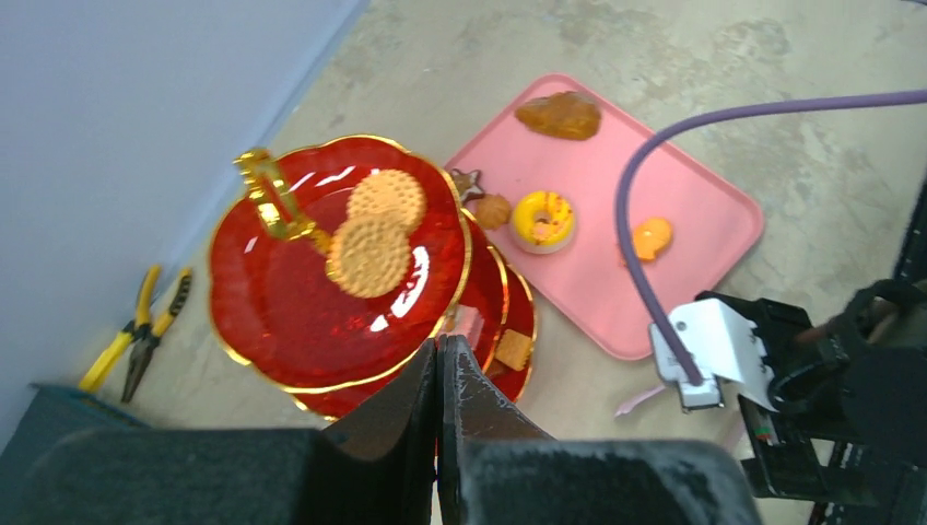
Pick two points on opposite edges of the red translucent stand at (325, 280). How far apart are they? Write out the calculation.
Actual size ≈ 20.3 cm
Endpoints: (209, 294), (503, 259)
Size in the image = sqrt((503 - 209)^2 + (294 - 259)^2) = 296 px
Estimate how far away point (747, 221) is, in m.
0.48
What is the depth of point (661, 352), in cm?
28.7
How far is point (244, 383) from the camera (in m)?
0.52
